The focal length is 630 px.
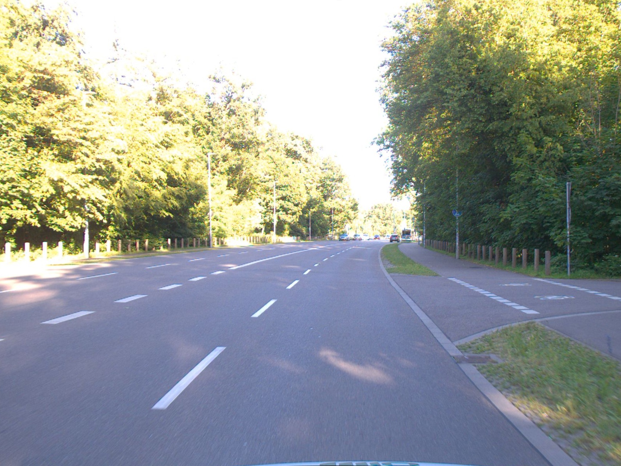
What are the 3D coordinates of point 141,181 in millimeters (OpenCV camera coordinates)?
(-10871, -3154, 40766)

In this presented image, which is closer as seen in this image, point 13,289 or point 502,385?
point 502,385

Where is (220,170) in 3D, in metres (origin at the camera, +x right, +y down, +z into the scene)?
(-10.74, -7.11, 75.64)

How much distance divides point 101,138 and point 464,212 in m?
20.7

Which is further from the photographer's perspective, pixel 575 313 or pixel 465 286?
pixel 465 286

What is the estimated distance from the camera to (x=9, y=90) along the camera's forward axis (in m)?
27.3

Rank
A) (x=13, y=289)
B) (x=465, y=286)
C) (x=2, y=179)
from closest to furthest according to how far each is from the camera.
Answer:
(x=13, y=289) < (x=465, y=286) < (x=2, y=179)

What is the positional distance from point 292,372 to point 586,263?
59.1 ft

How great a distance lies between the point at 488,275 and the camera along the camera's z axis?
21379mm

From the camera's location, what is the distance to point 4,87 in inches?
1060

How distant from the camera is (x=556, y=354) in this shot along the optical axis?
7.72 m

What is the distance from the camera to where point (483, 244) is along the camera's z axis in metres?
32.8

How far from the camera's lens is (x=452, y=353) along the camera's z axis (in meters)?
8.31

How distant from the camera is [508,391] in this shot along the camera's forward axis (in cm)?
625

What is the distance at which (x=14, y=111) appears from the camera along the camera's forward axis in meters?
26.9

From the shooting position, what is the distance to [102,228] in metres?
40.4

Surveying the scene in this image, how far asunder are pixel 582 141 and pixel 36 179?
964 inches

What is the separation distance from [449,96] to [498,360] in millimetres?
20916

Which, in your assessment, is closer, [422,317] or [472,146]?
[422,317]

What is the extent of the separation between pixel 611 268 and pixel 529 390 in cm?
1708

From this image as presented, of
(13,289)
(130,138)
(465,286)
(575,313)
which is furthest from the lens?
(130,138)

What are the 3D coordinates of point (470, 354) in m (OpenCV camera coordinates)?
(2.09, 1.51, 8.08)

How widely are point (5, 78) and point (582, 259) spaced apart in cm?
2610
